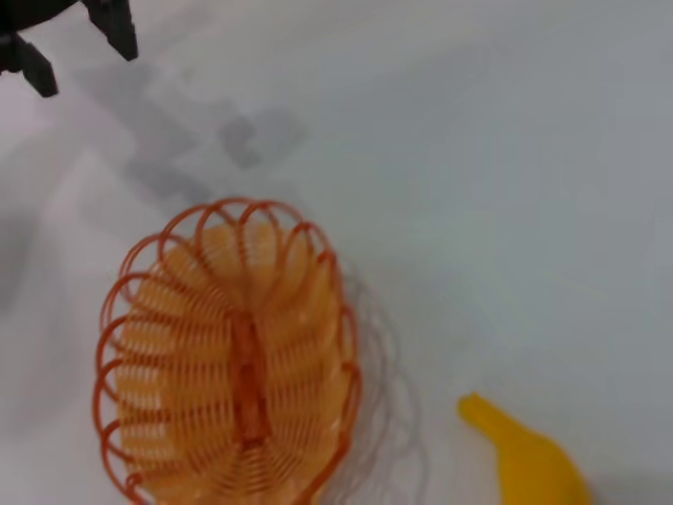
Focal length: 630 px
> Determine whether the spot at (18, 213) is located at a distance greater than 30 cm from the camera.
Yes.
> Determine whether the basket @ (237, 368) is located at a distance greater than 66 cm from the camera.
No.
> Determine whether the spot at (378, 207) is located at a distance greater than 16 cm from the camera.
Yes.
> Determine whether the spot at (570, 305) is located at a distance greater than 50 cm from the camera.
No.
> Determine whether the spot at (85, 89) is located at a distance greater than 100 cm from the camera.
No.
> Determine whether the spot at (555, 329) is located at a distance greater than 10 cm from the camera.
Yes.
